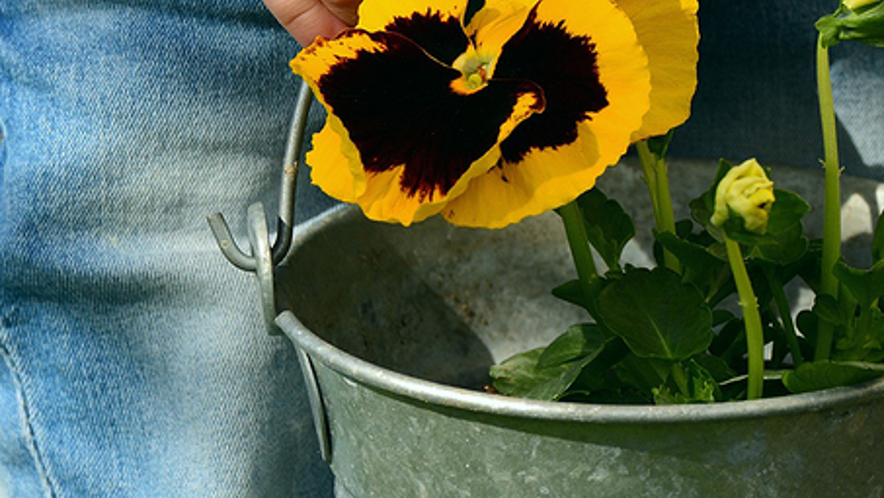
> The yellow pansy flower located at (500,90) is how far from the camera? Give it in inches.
15.3 in
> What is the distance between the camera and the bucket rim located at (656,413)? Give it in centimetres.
37.1 cm
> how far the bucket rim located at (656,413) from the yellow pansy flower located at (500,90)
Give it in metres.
0.063 m
